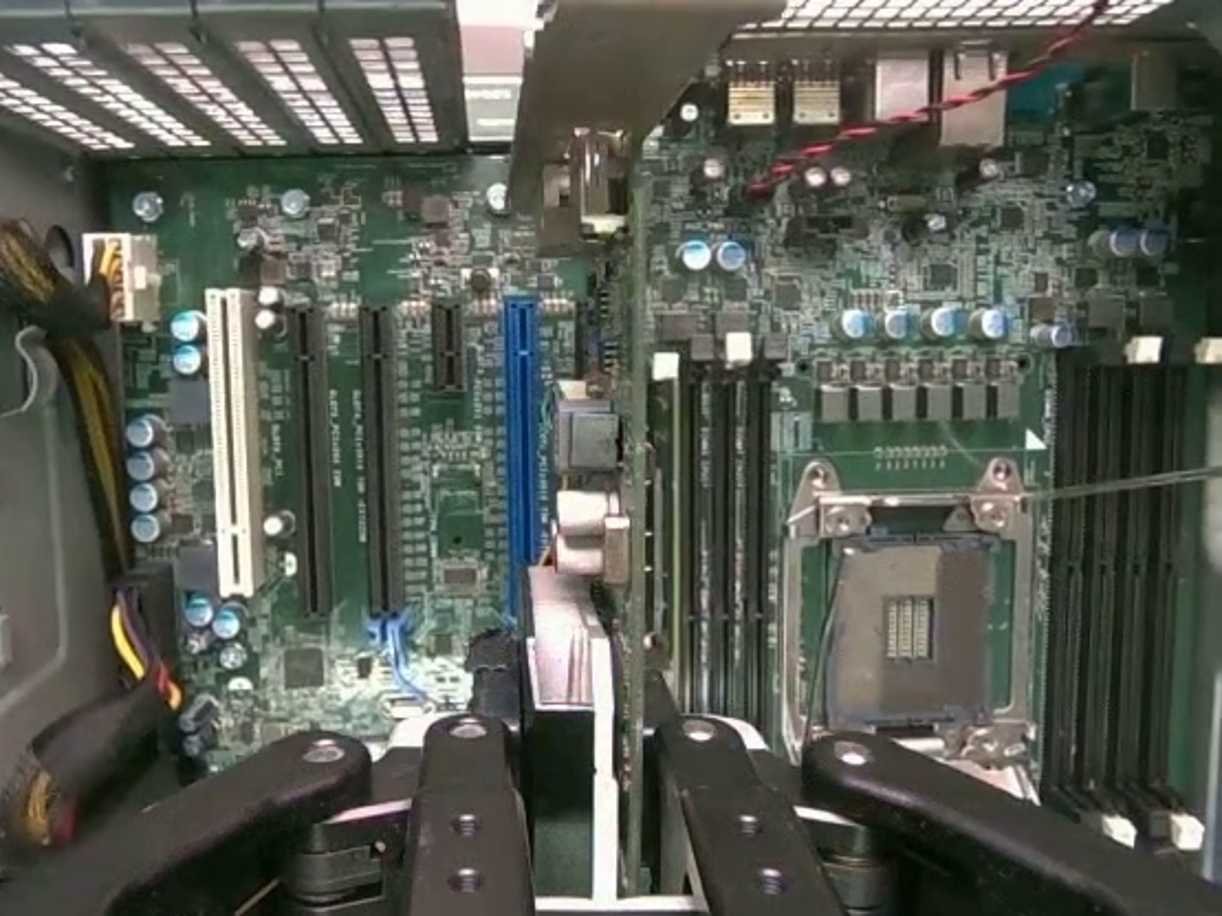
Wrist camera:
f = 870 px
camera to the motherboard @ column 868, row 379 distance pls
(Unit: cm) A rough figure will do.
About 25 cm.
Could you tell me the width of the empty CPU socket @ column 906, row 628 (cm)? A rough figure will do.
Around 8 cm across.
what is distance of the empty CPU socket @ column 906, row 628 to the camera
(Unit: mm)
Somewhere near 260 mm.
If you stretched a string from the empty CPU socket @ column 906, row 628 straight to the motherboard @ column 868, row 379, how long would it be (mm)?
Estimated: 76 mm.
